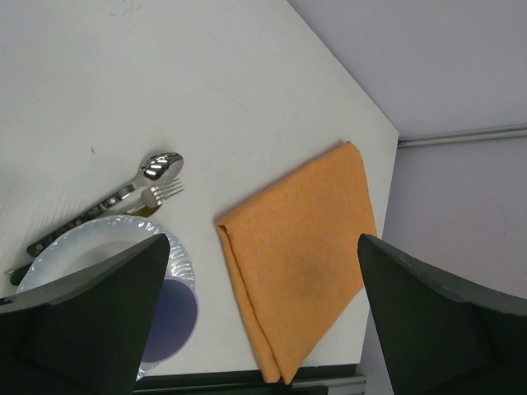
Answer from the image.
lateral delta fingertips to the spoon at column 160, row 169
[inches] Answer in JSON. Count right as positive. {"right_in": -5.2}
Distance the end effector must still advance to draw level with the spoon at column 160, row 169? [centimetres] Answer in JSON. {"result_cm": 23.0}
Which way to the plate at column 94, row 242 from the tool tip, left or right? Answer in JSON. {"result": "left"}
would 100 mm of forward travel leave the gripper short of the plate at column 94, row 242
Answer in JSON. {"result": true}
